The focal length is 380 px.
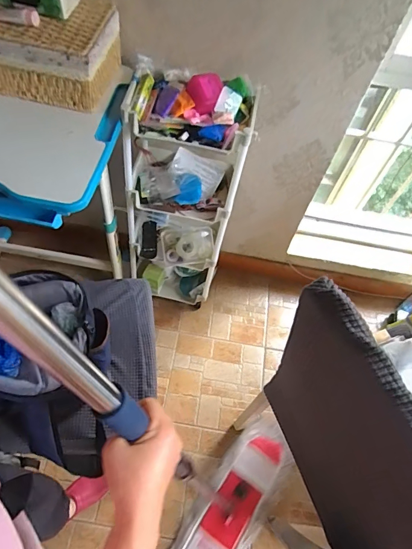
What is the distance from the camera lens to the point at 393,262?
1.631m

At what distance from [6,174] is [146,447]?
30.48 inches

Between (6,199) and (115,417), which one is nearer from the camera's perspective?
(115,417)

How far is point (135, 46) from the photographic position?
0.942 meters

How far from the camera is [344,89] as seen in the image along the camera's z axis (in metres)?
0.981

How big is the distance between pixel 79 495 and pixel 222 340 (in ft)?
2.302

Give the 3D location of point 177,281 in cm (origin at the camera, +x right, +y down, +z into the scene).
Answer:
(-11.7, 3.2, 149.0)

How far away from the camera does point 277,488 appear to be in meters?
1.157

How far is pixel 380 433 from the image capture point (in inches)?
28.44

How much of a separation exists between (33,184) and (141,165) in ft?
1.125

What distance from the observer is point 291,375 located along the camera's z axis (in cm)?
87.2

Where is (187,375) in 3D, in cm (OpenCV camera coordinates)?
(-7.0, 36.8, 134.4)

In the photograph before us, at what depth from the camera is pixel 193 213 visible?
1098 millimetres

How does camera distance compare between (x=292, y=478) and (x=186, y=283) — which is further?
(x=186, y=283)

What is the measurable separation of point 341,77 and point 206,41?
0.331m

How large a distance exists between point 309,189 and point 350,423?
29.03 inches

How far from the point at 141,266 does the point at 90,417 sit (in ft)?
2.607

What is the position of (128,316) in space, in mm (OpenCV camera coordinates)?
(-196, 108, 939)

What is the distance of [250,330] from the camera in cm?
147.9

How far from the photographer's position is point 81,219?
1.490 m

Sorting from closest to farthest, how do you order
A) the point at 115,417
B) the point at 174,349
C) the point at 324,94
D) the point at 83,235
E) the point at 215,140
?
the point at 115,417
the point at 215,140
the point at 324,94
the point at 174,349
the point at 83,235

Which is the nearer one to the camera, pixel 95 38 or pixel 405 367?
pixel 405 367

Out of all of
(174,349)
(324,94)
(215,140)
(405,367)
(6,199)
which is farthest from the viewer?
(174,349)
